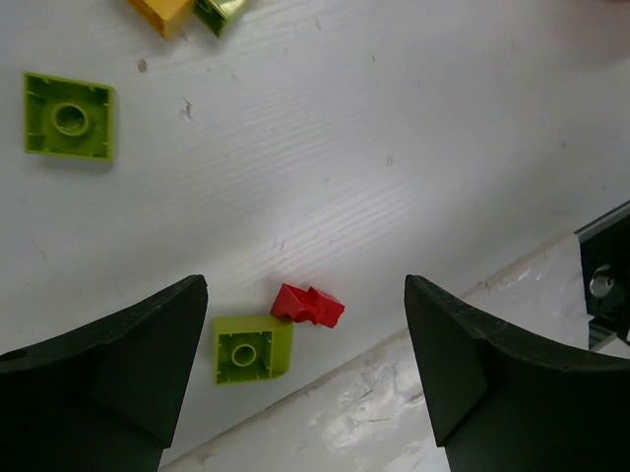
Q1. The yellow lego @ (167, 15) is the destination. Which way should the green brick @ (69, 113) be pushed: left or right? Return JSON.
A1. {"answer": "right"}

Q2. Is advancing the gripper 0.038 m too little to take its fingertips up to the yellow lego @ (167, 15)? Return JSON.
A2. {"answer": true}

Q3. For moving the yellow lego @ (167, 15) to the green brick @ (69, 113), state the direction in the image: up or down. Return JSON.
A3. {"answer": "down"}

